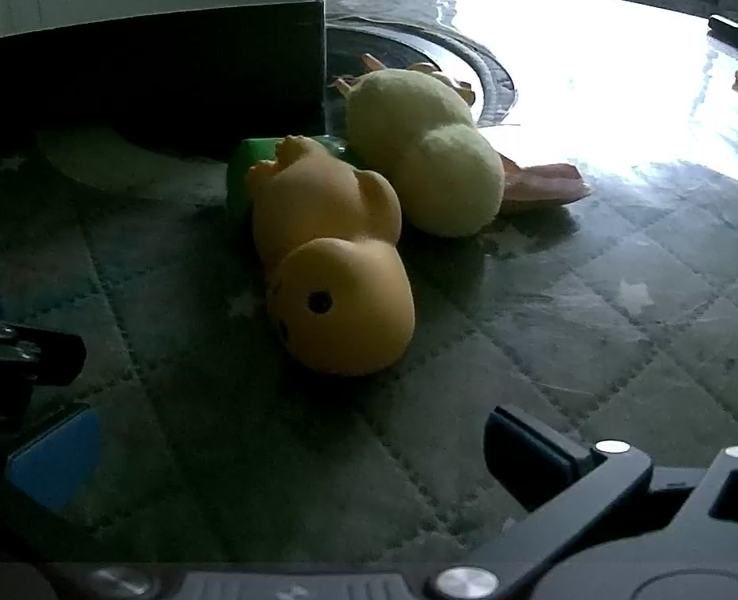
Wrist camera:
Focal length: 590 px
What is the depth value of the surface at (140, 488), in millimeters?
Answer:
In this image, the depth of the surface at (140, 488) is roughly 168 mm.
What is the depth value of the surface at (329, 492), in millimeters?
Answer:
In this image, the depth of the surface at (329, 492) is roughly 173 mm.
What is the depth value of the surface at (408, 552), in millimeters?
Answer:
In this image, the depth of the surface at (408, 552) is roughly 159 mm.
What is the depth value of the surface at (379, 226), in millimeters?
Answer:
In this image, the depth of the surface at (379, 226) is roughly 203 mm.
